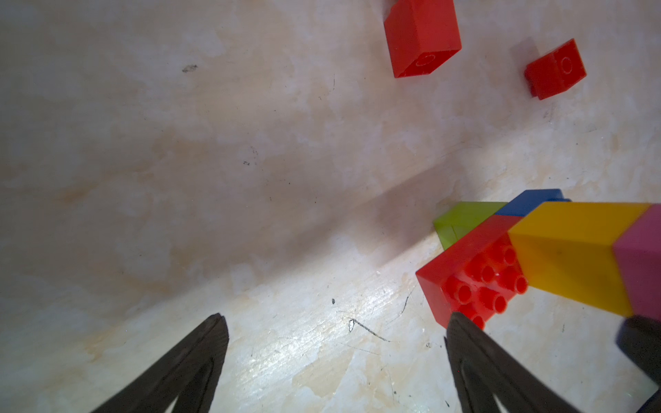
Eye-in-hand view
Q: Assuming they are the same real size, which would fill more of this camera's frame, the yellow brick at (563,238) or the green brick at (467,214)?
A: The yellow brick
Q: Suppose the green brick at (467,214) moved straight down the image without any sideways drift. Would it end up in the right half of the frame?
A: Yes
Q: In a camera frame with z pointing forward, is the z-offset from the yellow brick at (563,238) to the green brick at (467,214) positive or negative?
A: Positive
